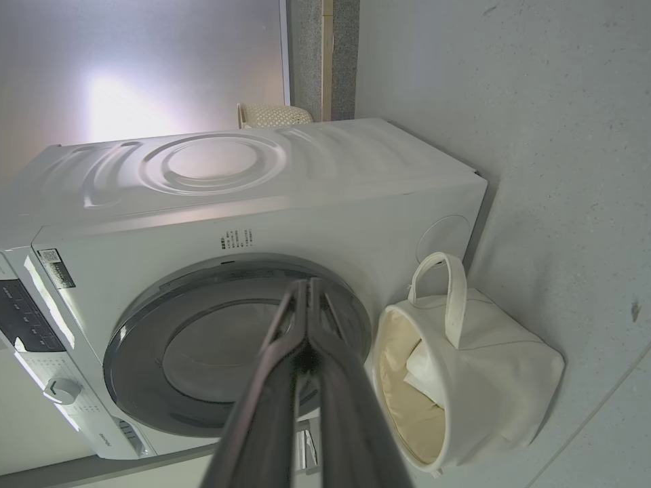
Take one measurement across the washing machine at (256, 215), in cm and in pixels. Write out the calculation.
Actual size ≈ 90.0 cm
Endpoints: (31, 378), (386, 122)
Apparent size = √((386 − 31)² + (378 − 122)²) = 438 px
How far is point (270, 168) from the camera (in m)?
0.610
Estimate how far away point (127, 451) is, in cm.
70.9
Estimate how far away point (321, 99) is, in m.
1.085
